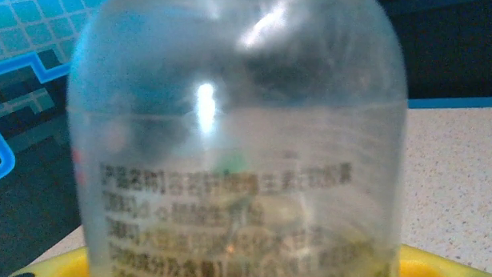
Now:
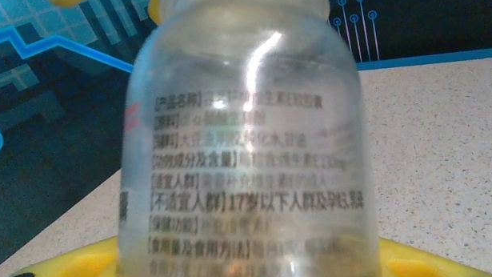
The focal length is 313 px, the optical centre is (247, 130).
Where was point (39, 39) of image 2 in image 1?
[58, 65]
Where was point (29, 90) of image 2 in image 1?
[44, 113]
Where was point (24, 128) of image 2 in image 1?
[36, 150]
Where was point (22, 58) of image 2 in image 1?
[41, 82]
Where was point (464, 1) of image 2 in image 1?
[465, 51]
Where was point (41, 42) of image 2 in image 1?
[59, 68]
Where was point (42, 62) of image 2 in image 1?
[59, 87]
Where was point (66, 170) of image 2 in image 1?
[72, 193]
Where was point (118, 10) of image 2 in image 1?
hidden
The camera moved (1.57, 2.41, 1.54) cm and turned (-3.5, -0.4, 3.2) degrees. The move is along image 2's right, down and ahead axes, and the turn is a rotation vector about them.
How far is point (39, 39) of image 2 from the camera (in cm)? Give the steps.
Same point in image 1: (58, 65)
Lens distortion: small
Without the rotation = (58, 65) rotated by (3.5, 0.4, -3.2) degrees = (55, 56)
Shift in y = 56 - 39 = 17 px
Pixels from centre = 56 - 130 = -74 px
Depth = (focal length * move down - pixels from centre * move ahead) / shift = (313 * 2.41 - (-74) * 1.54) / 17 = (754.33 - (-113.96)) / 17 = 868.29 / 17 = 51.1 cm
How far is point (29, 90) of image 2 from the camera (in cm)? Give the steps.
Same point in image 1: (44, 113)
Lens distortion: small
Without the rotation = (44, 113) rotated by (3.5, 0.4, -3.2) degrees = (45, 105)
Shift in x = 45 - 29 = 16 px
Pixels from centre = 45 - 247 = -202 px
Depth = (focal length * move right - pixels from centre * move ahead) / shift = (313 * 1.57 - (-202) * 1.54) / 16 = (491.41 - (-311.08)) / 16 = 802.49 / 16 = 50.2 cm
